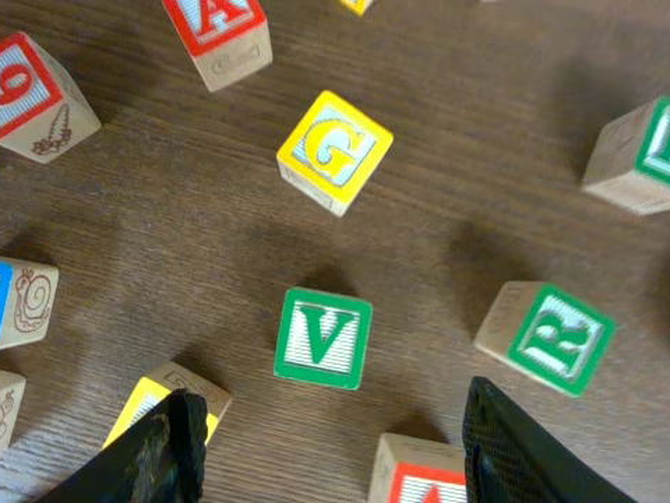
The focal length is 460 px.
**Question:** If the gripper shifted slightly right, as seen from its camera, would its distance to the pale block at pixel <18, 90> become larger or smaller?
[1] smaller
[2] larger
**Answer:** 2

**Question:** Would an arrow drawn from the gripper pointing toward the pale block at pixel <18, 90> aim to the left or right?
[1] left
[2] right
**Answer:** 1

